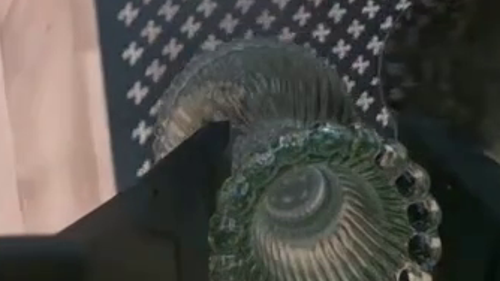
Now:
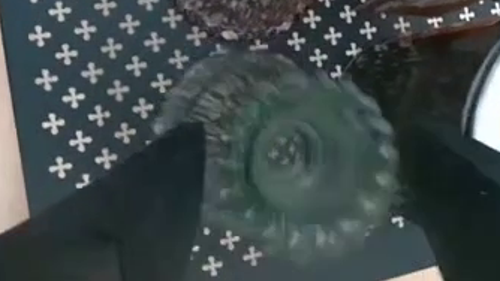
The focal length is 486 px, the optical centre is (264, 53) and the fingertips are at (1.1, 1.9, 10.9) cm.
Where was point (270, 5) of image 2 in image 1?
out of view
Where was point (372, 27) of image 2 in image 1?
out of view
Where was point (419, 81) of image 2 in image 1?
[465, 29]
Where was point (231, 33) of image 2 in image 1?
out of view
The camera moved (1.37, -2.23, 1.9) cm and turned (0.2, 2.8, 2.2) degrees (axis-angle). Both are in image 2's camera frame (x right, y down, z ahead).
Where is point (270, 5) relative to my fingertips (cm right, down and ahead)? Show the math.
Same point in image 1: out of view, so can't triangulate
Depth by eye ≈ 17.4 cm
Right of the camera = (x - centre x) * depth / focal length = (270 - 264) * 17.4 / 486 = 0.2 cm
Down from the camera = (y - centre y) * depth / focal length = (5 - 53) * 17.4 / 486 = -1.7 cm
Offset = (right, down, depth) - fingertips = (0.2, -1.7, 17.4) - (1.1, 1.9, 10.9) = (-0.9, -3.6, 6.5) cm
Between the fingers? no
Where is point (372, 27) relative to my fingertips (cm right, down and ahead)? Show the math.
Same point in image 1: out of view, so can't triangulate
Depth by eye ≈ 20.6 cm
Right of the camera = (x - centre x) * depth / focal length = (372 - 264) * 20.6 / 486 = 4.6 cm
Down from the camera = (y - centre y) * depth / focal length = (27 - 53) * 20.6 / 486 = -1.1 cm
Offset = (right, down, depth) - fingertips = (4.6, -1.1, 20.6) - (1.1, 1.9, 10.9) = (3.5, -3.0, 9.7) cm
Between the fingers? no
